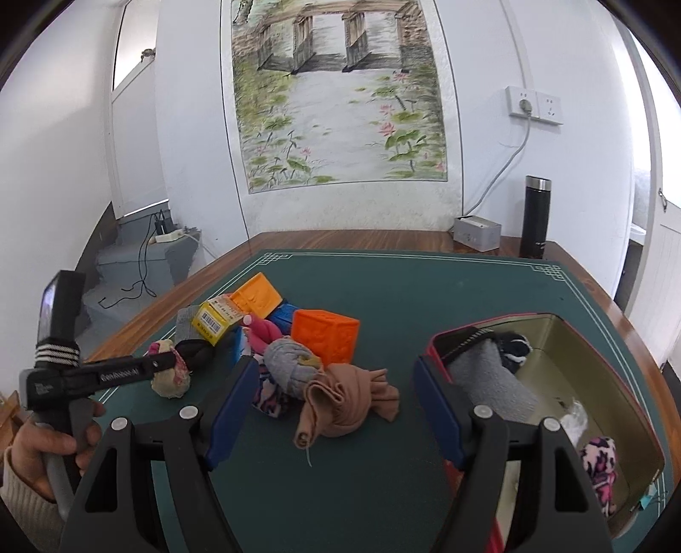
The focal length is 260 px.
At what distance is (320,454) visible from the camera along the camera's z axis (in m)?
0.20

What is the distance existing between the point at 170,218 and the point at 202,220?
181 millimetres

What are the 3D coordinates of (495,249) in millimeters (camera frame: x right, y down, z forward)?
(392, -99, 547)

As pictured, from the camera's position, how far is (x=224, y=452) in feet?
0.22

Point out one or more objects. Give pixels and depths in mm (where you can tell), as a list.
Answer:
- grey sock [490,379]: 165 mm
- black flask [534,217]: 462 mm
- red tin [439,345]: 221 mm
- tan sock [345,404]
- grey box [477,232]: 536 mm

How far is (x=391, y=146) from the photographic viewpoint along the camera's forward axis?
24.97 inches

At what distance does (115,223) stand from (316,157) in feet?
5.15

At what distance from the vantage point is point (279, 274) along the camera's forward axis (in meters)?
0.54

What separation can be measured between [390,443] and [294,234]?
70.7 cm

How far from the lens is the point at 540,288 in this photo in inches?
14.54

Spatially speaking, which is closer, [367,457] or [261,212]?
[367,457]

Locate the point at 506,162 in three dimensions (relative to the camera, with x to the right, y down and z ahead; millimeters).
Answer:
(470, -352, 540)

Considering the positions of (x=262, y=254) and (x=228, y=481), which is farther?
(x=262, y=254)

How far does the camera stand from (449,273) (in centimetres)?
45.9

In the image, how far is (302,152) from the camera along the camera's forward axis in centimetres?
72.0

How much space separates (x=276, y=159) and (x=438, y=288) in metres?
0.64

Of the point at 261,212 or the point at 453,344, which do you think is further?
the point at 261,212

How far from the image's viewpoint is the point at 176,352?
25.6 centimetres
